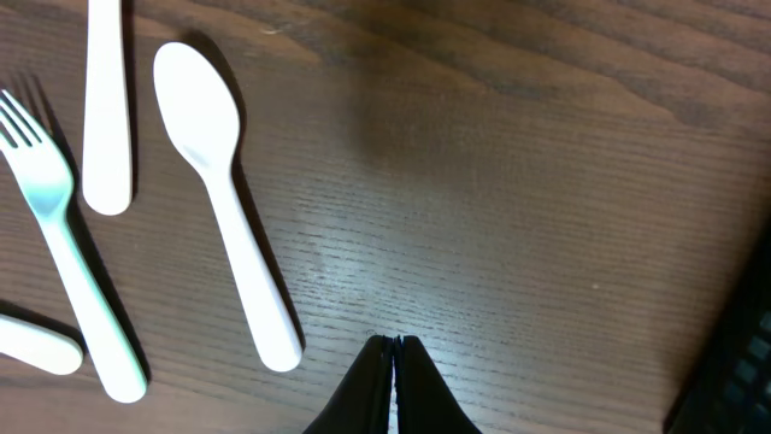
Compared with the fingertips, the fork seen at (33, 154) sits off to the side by 16.3 cm left.
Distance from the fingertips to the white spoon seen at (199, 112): 13.7 cm.
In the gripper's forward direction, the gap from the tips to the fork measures 10.2 cm.
